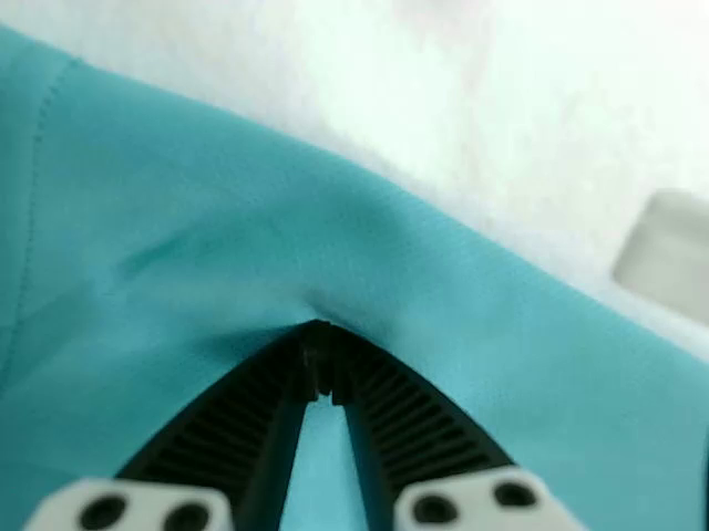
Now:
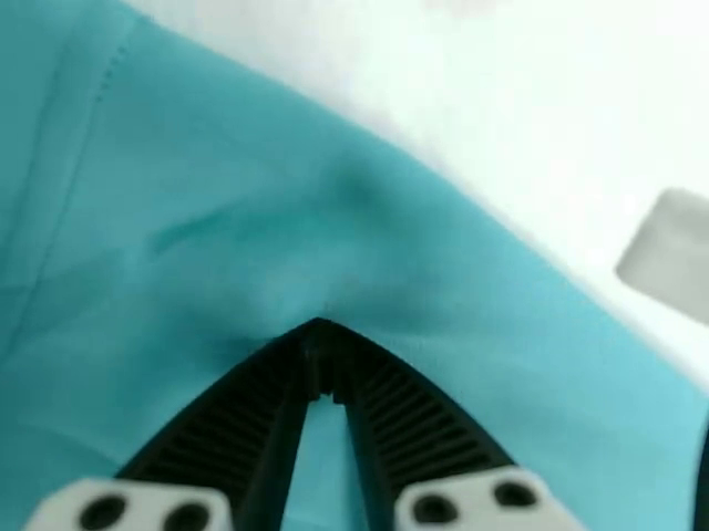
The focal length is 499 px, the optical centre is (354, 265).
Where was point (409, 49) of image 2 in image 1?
[336, 58]
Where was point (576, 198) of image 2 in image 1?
[529, 180]
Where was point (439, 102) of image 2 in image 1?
[374, 105]
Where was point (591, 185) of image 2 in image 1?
[541, 165]
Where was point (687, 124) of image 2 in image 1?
[630, 90]
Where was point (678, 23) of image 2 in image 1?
out of view
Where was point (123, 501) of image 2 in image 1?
on the gripper
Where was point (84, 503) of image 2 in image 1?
on the gripper
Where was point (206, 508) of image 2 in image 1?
on the gripper
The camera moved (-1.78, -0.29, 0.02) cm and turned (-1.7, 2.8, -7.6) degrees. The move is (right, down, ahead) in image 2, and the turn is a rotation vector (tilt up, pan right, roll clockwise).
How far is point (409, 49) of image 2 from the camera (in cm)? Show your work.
Match in image 1: (336, 58)
Lens distortion: small
Corrected for the turn = (336, 58) rotated by (1.7, -2.8, 7.6) degrees = (340, 38)
Parallax in x = 340 − 409 = -69 px
Pixels from centre = 340 − 354 = -14 px
Depth = (focal length × move right − pixels from centre × move ahead) ÷ parallax = (499 × (-1.78) − (-14) × 0.02) ÷ (-69) = (-888.22 − (-0.28)) ÷ (-69) = -887.94 ÷ (-69) = 12.9 cm
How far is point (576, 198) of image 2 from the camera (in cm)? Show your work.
Match in image 1: (529, 180)
Lens distortion: small
Corrected for the turn = (529, 180) rotated by (1.7, -2.8, 7.6) degrees = (513, 188)
Parallax in x = 513 − 576 = -63 px
Pixels from centre = 513 − 354 = 159 px
Depth = (focal length × move right − pixels from centre × move ahead) ÷ parallax = (499 × (-1.78) − 159 × 0.02) ÷ (-63) = (-888.22 − 3.18) ÷ (-63) = -891.4 ÷ (-63) = 14.1 cm
